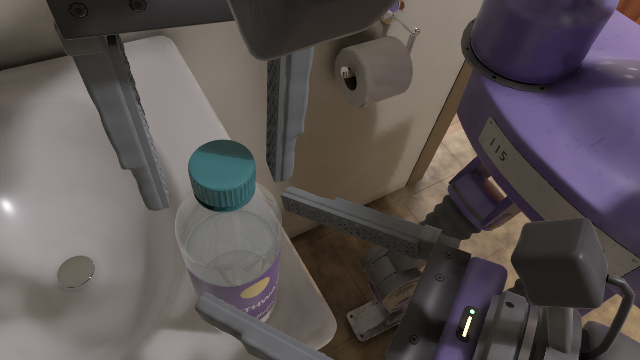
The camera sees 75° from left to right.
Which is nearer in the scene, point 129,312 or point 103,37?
point 103,37

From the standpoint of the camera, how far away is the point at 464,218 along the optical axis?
71.7cm

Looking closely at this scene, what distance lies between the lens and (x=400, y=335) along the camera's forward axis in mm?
202

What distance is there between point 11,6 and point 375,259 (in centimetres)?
66.5

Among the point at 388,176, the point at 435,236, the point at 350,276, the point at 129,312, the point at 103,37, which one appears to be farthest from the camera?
the point at 388,176

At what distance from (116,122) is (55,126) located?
16.43 inches

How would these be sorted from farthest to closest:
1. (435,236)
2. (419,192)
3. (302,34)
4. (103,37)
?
(419,192)
(435,236)
(103,37)
(302,34)

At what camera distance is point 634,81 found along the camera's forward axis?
481 mm

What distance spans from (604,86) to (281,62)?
1.588 ft

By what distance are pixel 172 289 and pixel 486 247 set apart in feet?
3.908

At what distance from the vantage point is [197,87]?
51.1 centimetres

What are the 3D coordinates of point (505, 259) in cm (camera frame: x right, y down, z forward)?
(59.4, 25.5, 134.2)

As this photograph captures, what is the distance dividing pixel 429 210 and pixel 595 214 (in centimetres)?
97.3

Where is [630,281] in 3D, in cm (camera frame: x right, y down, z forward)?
(34.8, 11.4, 47.0)

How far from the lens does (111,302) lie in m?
0.461

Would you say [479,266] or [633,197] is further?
[633,197]

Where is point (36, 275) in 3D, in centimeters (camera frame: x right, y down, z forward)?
(-32.2, 10.8, 47.6)

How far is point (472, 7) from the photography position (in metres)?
0.888

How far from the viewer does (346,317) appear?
1.154 m

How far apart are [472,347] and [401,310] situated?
3.138 ft

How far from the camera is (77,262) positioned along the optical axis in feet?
1.607

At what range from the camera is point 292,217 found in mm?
1199

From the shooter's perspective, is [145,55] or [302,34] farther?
[145,55]
